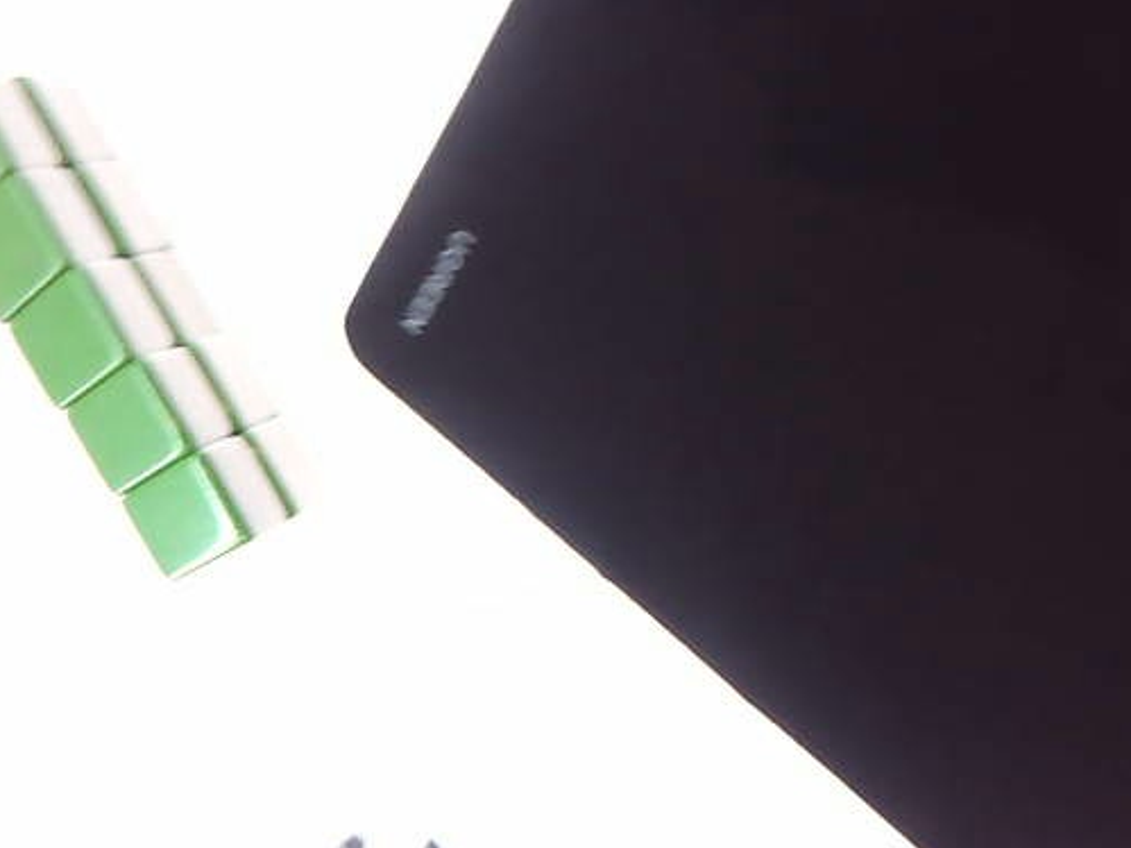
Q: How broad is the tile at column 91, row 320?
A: 4.4 centimeters
